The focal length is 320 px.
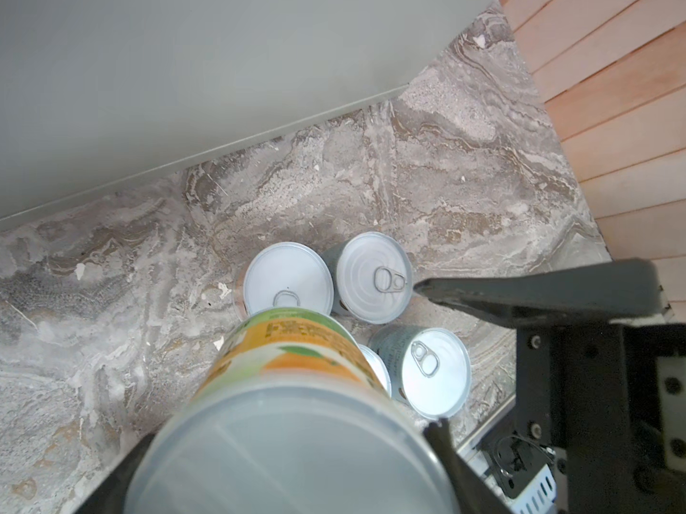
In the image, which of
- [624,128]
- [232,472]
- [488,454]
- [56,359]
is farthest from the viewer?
[624,128]

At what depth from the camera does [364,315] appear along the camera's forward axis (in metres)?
0.28

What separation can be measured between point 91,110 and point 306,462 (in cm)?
19.2

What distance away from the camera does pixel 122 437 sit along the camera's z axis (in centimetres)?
23.2

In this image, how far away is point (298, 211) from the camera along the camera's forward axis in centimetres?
32.8

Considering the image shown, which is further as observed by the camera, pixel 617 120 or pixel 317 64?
pixel 617 120

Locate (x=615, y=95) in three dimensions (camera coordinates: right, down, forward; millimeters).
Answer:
(377, -213, 537)

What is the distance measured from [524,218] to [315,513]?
49.0 centimetres

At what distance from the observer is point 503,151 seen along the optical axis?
1.564ft

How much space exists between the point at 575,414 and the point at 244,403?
0.542 ft

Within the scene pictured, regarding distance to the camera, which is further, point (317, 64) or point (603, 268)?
point (317, 64)

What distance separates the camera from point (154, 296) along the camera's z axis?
0.26 m

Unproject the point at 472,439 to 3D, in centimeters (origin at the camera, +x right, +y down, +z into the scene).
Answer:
(14.3, 19.5, 39.3)

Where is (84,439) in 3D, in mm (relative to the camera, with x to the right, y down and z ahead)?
(-203, 134, 219)

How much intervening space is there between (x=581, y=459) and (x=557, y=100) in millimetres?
577

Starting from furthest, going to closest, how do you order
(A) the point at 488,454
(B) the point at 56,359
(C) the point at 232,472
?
(A) the point at 488,454 > (B) the point at 56,359 > (C) the point at 232,472

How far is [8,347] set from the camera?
0.20 m

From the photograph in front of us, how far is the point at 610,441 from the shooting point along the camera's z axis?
5.91 inches

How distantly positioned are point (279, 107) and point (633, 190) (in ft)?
1.85

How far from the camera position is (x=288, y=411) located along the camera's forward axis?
0.206 feet

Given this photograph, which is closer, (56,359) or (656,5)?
(56,359)

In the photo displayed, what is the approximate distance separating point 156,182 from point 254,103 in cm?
11.3

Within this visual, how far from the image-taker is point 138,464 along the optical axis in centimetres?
7.3
